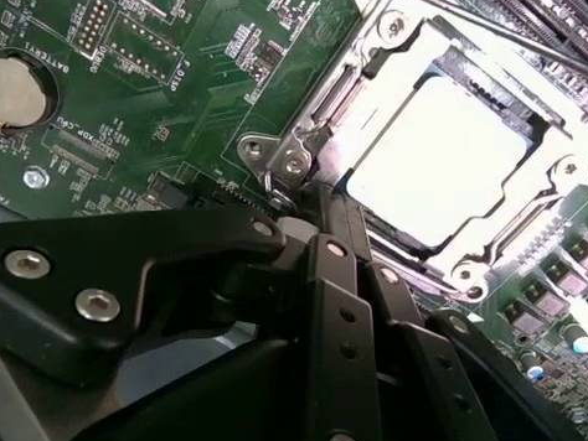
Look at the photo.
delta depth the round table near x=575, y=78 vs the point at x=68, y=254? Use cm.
This image doesn't seem to have a round table in it.
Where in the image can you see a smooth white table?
The camera can't see the smooth white table from here.
